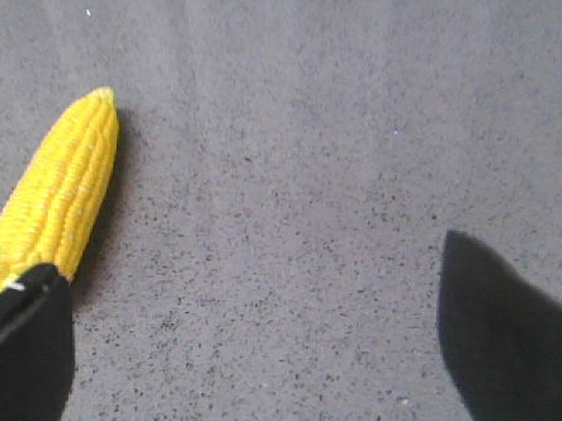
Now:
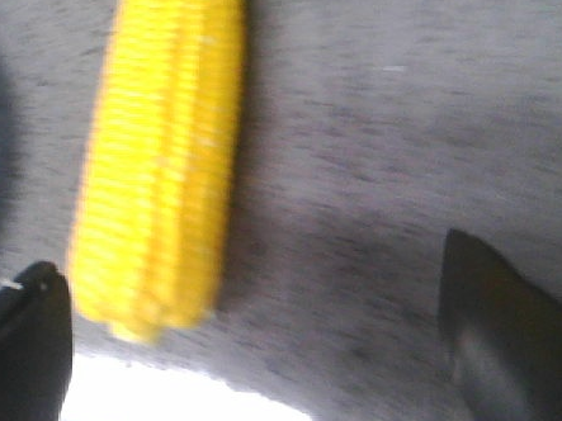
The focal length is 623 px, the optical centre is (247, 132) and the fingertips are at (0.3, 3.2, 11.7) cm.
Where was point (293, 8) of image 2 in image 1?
[149, 162]
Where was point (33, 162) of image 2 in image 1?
out of view
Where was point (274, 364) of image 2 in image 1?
[108, 337]
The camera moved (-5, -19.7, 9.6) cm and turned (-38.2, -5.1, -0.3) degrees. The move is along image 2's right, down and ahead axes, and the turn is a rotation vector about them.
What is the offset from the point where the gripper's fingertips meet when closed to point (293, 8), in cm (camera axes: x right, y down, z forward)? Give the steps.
Same point in image 1: (149, 162)
Lens distortion: small
Corrected for the turn = (149, 162) rotated by (38.2, 5.1, 0.3) degrees = (193, -310)
Shift in y = -310 - 8 = -318 px
Pixels from centre = -310 - 132 = -442 px
Depth = (focal length · move down - pixels from centre · move ahead) / shift = (623 · (-19.7) - (-442) · 9.6) / (-318) = (-12273.1 - (-4243.2)) / (-318) = -8029.9 / (-318) = 25.3 cm
Right of the camera = (x - centre x) · depth / focal length = (293 - 247) · 25.3 / 623 = 1.9 cm
Down from the camera = (y - centre y) · depth / focal length = (8 - 132) · 25.3 / 623 = -5.0 cm
Offset = (right, down, depth) - fingertips = (1.9, -5.0, 25.3) - (0.3, 3.2, 11.7) = (1.6, -8.2, 13.6) cm
Is that point where the fingertips would close? no
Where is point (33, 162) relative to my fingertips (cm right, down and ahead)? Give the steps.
Same point in image 1: out of view, so can't triangulate
Depth by eye ≈ 25.2 cm
Right of the camera = (x - centre x) · depth / focal length = (33 - 247) · 25.2 / 623 = -8.7 cm
Down from the camera = (y - centre y) · depth / focal length = (162 - 132) · 25.2 / 623 = 1.2 cm
Offset = (right, down, depth) - fingertips = (-8.7, 1.2, 25.2) - (0.3, 3.2, 11.7) = (-9.0, -2.0, 13.5) cm
Is that point where the fingertips would close? no
